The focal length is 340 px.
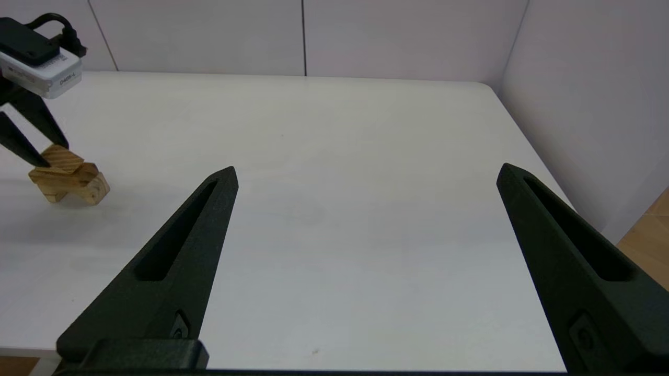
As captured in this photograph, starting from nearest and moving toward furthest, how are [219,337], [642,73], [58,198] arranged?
1. [219,337]
2. [642,73]
3. [58,198]

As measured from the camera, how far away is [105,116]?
0.539 metres

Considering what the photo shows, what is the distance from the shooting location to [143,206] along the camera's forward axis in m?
0.373

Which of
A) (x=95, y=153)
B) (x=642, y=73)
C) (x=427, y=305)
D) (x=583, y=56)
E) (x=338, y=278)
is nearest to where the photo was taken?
(x=427, y=305)

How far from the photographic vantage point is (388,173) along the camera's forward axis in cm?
41.9

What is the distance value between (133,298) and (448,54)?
66.1cm

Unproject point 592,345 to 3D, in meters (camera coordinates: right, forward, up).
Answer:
(0.057, 0.075, -0.035)

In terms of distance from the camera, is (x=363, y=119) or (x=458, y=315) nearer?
(x=458, y=315)

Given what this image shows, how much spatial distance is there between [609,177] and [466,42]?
34.7 cm

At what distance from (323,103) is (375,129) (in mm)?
117

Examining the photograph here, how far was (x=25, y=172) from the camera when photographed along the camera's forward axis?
422 mm

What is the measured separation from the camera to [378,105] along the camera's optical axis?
1.865ft

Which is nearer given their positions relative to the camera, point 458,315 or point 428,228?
point 458,315

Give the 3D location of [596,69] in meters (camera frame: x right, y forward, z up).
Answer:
(0.312, 0.399, 0.145)

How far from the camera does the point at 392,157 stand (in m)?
0.446

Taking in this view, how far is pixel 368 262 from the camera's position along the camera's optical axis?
31.1 cm

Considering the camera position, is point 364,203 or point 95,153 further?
point 95,153

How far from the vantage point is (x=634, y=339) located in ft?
0.209

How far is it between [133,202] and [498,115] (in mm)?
534

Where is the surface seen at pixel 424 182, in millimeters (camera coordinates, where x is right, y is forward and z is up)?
(107, 405, 10)

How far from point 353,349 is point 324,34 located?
21.14 inches

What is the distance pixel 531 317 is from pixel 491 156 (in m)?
0.239

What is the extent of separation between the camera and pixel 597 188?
1.280ft
